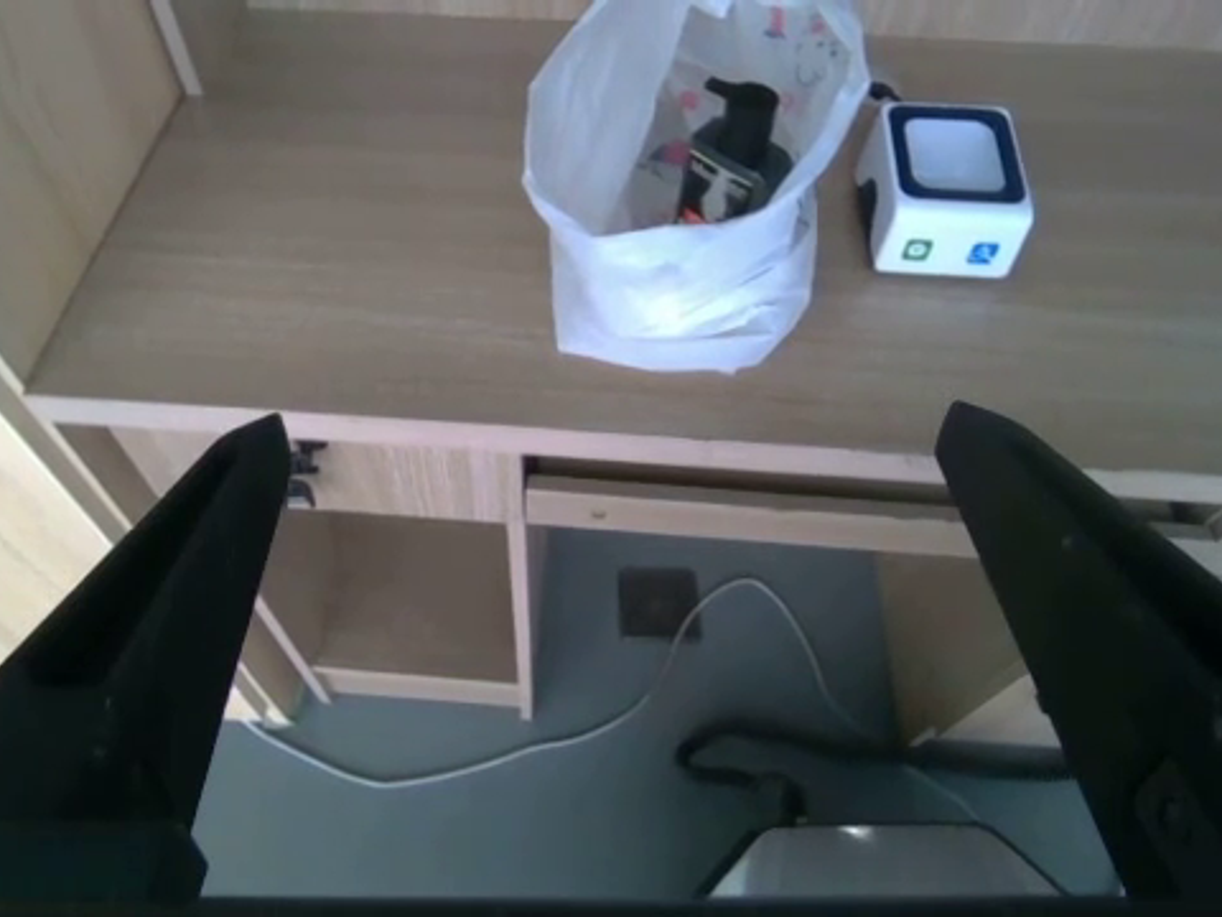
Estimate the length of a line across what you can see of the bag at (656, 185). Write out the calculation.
Actual size ~ 16.3 cm
Opposite edges: (525, 185), (810, 185)
Size in the image = 810 - 525 = 285 px
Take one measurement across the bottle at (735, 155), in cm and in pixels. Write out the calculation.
Actual size ~ 6.0 cm
Opposite edges: (691, 148), (791, 166)
Size in the image = sqrt((791 - 691)**2 + (166 - 148)**2) = 102 px
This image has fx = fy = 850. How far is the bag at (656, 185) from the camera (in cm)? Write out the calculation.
Depth = focal length * actual size / size in the image = 850 * 16.3 / 285 = 48.6 cm
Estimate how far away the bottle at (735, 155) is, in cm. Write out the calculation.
Depth = focal length * actual size / size in the image = 850 * 6.0 / 102 = 50.0 cm
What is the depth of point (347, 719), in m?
1.101
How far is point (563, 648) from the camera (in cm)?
114.8
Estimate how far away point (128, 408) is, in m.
0.524
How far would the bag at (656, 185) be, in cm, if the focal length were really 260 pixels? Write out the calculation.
Depth = focal length * actual size / size in the image = 260 * 16.3 / 285 = 14.9 cm
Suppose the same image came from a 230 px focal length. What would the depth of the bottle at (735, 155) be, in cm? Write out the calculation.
Depth = focal length * actual size / size in the image = 230 * 6.0 / 102 = 13.5 cm
